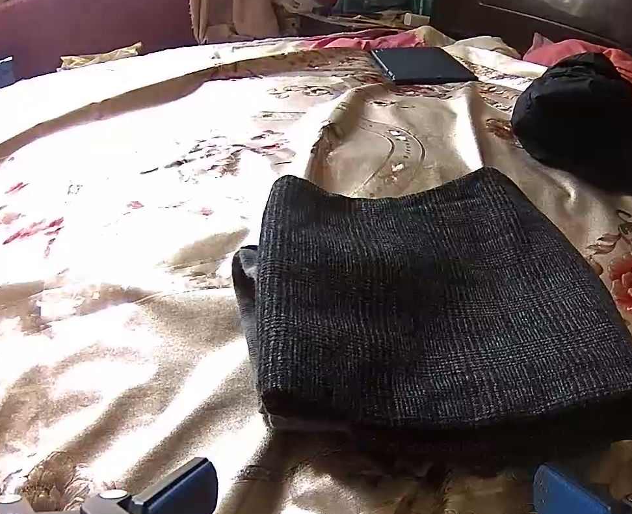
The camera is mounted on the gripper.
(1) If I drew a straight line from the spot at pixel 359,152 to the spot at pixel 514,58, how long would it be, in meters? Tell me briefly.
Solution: From the spot at pixel 359,152 to the spot at pixel 514,58 it is 0.586m.
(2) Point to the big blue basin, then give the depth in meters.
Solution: I can't see the big blue basin here.
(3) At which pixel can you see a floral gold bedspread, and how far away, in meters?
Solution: 47,290, 0.305m
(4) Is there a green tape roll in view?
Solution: no
